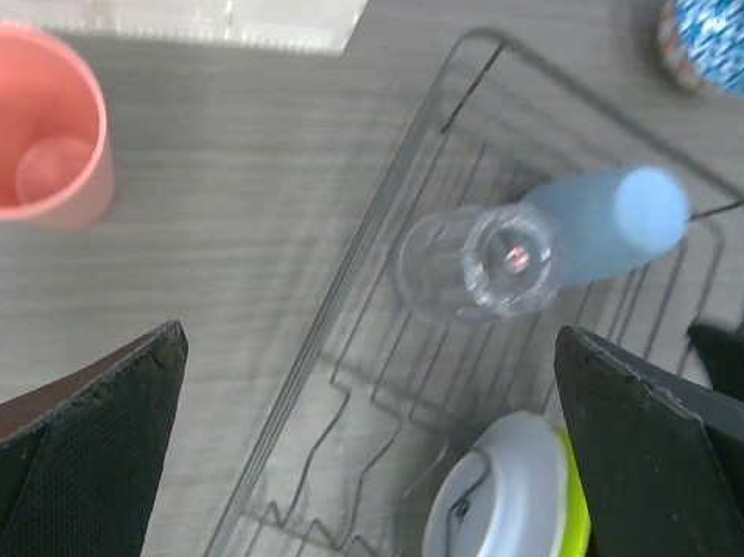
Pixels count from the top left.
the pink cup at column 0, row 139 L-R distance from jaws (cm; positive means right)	-21.6
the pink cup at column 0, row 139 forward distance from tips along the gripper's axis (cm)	19.4
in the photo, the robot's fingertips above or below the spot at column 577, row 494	above
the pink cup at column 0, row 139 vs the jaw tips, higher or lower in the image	higher
